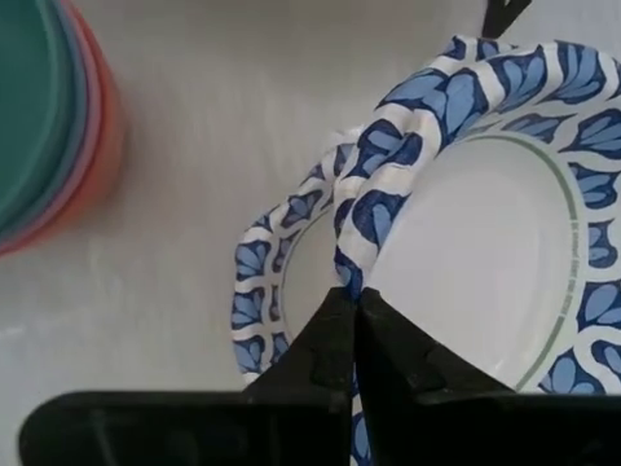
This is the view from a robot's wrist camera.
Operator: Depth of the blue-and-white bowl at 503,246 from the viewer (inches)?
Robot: 6.6
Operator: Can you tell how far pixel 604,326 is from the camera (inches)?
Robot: 6.6
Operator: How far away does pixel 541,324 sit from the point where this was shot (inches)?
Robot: 6.8
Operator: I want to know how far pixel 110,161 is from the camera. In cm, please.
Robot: 22.5
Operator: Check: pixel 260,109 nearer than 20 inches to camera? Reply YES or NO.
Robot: YES
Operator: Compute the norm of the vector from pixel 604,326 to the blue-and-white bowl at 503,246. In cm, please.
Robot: 5.4
